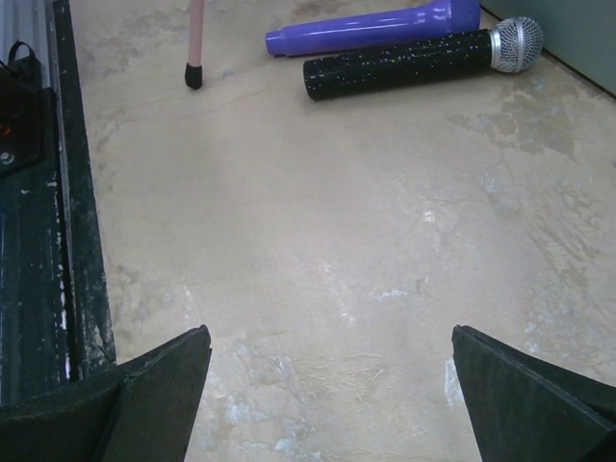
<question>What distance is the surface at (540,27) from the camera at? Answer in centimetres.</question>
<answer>38.0 cm</answer>
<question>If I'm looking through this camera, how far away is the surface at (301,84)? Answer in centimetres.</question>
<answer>47.2 cm</answer>
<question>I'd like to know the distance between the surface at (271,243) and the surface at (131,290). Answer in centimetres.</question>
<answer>13.6 cm</answer>
